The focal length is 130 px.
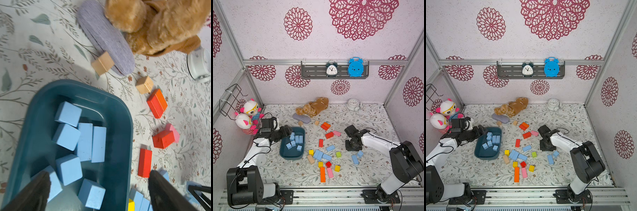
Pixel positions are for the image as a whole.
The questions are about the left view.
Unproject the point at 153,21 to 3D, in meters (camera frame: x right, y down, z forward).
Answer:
(0.087, -0.144, 0.234)

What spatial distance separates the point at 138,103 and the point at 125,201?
19.8 centimetres

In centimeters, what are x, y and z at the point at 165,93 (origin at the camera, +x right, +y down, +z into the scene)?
(18.3, -3.6, 39.0)

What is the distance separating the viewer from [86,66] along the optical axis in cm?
24.5

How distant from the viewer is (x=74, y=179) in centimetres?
18.4

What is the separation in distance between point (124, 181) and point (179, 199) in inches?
6.01

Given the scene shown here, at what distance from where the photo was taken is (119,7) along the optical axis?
0.21m

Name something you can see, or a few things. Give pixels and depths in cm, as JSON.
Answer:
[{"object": "blue building blocks", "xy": [84, 142], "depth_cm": 21.3}, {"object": "teal tray", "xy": [123, 119], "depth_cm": 22.6}]

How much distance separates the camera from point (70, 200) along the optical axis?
20.0 centimetres

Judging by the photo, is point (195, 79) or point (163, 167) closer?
point (163, 167)

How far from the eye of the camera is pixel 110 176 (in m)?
0.22

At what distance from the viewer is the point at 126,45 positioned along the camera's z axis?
0.860 ft

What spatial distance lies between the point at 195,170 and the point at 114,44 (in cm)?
48.2

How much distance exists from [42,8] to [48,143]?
8.33 inches

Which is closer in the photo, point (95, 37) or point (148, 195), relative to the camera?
point (95, 37)

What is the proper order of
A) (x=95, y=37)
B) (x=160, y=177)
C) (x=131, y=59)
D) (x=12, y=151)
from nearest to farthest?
(x=160, y=177), (x=12, y=151), (x=95, y=37), (x=131, y=59)

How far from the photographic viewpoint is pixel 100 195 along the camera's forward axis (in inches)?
7.92

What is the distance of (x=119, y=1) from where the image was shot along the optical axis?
0.20 meters
